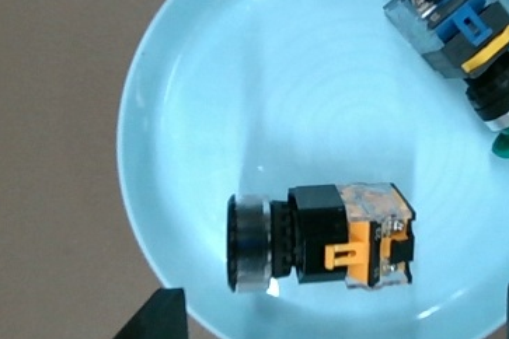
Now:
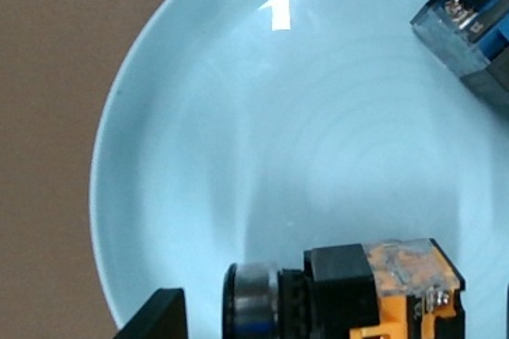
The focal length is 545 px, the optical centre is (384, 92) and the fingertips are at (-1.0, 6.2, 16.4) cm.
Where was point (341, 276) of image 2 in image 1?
[319, 206]
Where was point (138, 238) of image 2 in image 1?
[155, 174]
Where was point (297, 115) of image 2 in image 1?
[287, 78]
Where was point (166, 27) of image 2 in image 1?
[182, 1]
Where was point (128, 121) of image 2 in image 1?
[148, 79]
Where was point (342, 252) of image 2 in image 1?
[320, 190]
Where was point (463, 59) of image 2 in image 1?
[423, 41]
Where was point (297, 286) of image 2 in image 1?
[285, 212]
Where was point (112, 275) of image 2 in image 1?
[134, 202]
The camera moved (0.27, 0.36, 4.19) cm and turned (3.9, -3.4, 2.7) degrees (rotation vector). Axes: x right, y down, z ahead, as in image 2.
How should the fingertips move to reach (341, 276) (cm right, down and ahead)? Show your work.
In image 1: (319, 206)
Lens distortion: small
Without the rotation = (319, 206) rotated by (-3.9, 3.4, -2.7) degrees = (357, 247)
Disparity in y = 247 - 276 = -29 px
Pixels from centre = 247 - 92 = 155 px
Depth = (focal length * move down - pixels from centre * move ahead) / disparity = (545 * 0.36 - 155 * 4.19) / (-29) = (196.2 - 649.45) / (-29) = -453.25 / (-29) = 15.6 cm
Right of the camera = (x - centre x) * depth / focal length = (341 - 384) * 15.6 / 545 = -1.2 cm
Down from the camera = (y - centre y) * depth / focal length = (276 - 92) * 15.6 / 545 = 5.3 cm
From the fingertips = (right, down, depth) - fingertips = (-1.2, 5.3, 15.6) - (-1.0, 6.2, 16.4) = (-0.2, -0.9, -0.8) cm
Between the fingers? maybe
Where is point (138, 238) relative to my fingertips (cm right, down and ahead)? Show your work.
In image 1: (155, 174)
Lens distortion: small
Without the rotation = (155, 174) rotated by (-3.9, 3.4, -2.7) degrees = (194, 220)
Disparity in x = 194 - 138 = 56 px
Pixels from centre = 194 - 384 = -190 px
Depth = (focal length * move right - pixels from centre * move ahead) / disparity = (545 * 0.27 - (-190) * 4.19) / 56 = (147.15 - (-796.1)) / 56 = 943.25 / 56 = 16.8 cm
Right of the camera = (x - centre x) * depth / focal length = (138 - 384) * 16.8 / 545 = -7.6 cm
Down from the camera = (y - centre y) * depth / focal length = (238 - 92) * 16.8 / 545 = 4.5 cm
From the fingertips = (right, down, depth) - fingertips = (-7.6, 4.5, 16.8) - (-1.0, 6.2, 16.4) = (-6.6, -1.7, 0.4) cm
Between the fingers? no
